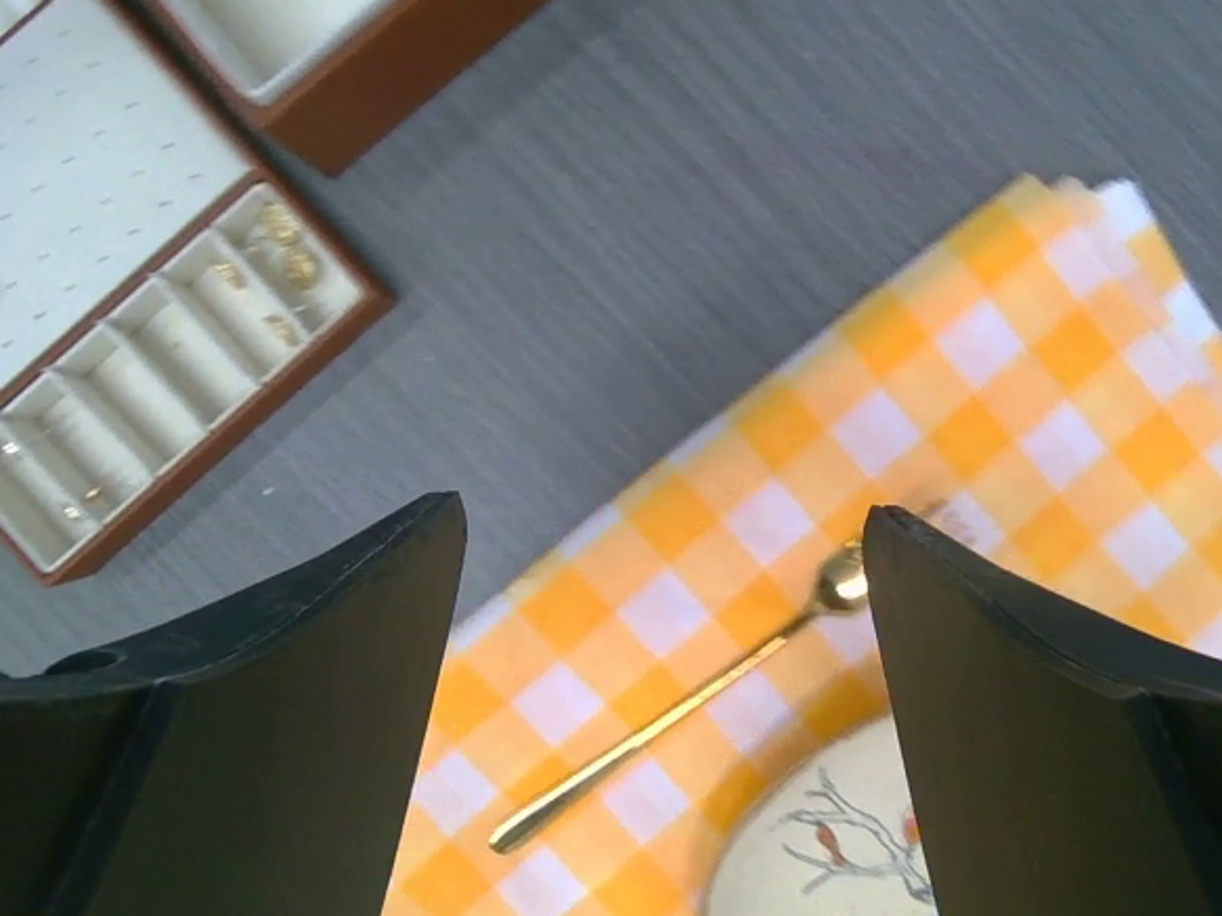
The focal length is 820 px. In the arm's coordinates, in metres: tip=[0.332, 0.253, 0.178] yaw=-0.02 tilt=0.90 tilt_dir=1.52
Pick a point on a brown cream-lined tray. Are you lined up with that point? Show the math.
Brown cream-lined tray: pixel (175, 288)
Going straight down, the gripper lands at: (650, 482)
Error right in the image: about -0.168 m
Error up in the image: about 0.069 m
Image right, in the arm's axes = (cos(yaw), sin(yaw)) = (cos(-0.02), sin(-0.02)) = (1.000, -0.020)
Image up, in the arm's axes = (-sin(yaw), cos(yaw)) = (0.020, 1.000)
Move = error right * image right + error up * image up = -0.168 * (1.000, -0.020) + 0.069 * (0.020, 1.000) = (-0.167, 0.072) m
New position = tip + move = (0.332, 0.253) + (-0.167, 0.072) = (0.165, 0.325) m
Length of the move = sqrt((-0.167)^2 + 0.072^2) = 0.182 m
Lined up (within 0.02 m)? 0.182 >= 0.02, so no
